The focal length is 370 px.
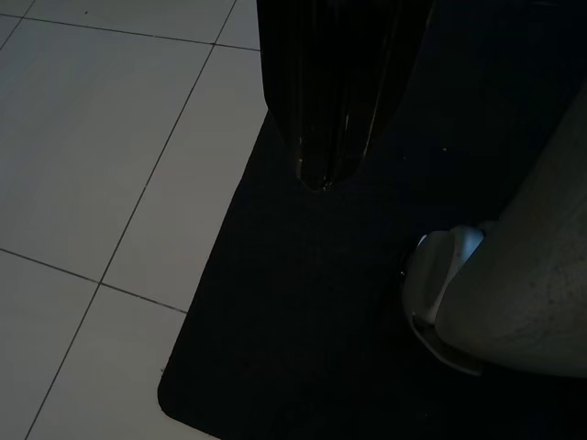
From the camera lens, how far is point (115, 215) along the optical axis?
2.468ft

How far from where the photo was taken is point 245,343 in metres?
0.603

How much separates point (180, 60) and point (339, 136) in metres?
0.932

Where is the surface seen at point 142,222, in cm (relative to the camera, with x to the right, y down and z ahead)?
(-30.7, -0.9, 73.6)

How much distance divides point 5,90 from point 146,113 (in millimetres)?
400

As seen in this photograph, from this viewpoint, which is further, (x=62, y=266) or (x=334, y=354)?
(x=62, y=266)

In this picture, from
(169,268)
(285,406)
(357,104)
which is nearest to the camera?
(357,104)

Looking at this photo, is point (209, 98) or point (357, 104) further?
point (209, 98)

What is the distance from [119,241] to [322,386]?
479mm

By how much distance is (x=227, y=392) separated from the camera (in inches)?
22.81

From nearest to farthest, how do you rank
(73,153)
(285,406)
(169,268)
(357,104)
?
(357,104) → (285,406) → (169,268) → (73,153)

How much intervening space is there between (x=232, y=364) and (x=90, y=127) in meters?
0.642

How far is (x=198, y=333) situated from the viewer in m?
0.621

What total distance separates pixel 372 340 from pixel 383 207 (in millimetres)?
231

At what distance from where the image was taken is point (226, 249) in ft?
2.197

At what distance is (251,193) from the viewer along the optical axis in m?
0.703

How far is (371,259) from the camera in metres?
0.621

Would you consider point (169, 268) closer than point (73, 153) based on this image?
Yes

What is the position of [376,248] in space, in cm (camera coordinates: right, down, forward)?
(14.3, 3.8, 62.7)

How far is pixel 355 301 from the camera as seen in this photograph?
60.1 cm

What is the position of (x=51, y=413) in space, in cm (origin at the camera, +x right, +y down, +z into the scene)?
(-41.5, 32.1, 61.7)

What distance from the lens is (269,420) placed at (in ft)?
1.827

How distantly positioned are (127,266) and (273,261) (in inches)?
11.51
